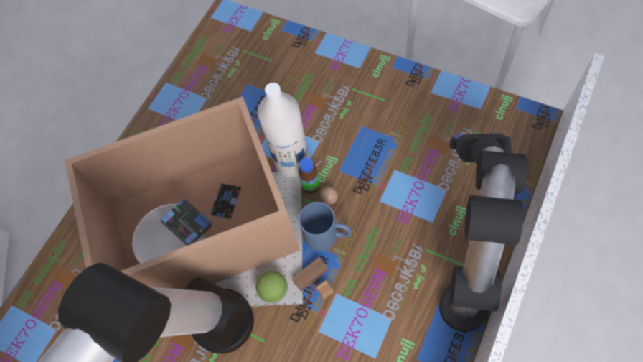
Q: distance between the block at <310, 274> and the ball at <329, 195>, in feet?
0.6 feet
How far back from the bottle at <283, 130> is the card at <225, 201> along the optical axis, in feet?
0.6 feet
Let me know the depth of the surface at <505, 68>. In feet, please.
6.4 feet
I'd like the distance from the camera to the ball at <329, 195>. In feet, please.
4.3 feet
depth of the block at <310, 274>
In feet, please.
4.2 feet
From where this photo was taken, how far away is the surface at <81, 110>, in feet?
7.5 feet
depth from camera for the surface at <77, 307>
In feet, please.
2.5 feet
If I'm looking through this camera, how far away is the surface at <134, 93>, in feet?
7.6 feet
